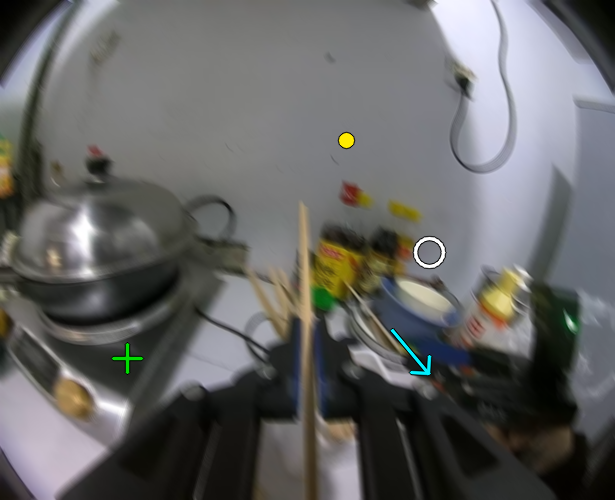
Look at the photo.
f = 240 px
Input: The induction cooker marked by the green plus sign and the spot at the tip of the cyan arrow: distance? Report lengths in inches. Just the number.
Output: 11.7
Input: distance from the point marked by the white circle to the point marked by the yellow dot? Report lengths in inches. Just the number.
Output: 14.0
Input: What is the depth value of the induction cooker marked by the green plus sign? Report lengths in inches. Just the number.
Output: 7.3
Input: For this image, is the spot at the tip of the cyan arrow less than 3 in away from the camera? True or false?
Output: False.
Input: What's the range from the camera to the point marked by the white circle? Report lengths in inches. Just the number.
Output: 22.1
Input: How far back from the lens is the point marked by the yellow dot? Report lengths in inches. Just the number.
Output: 17.7
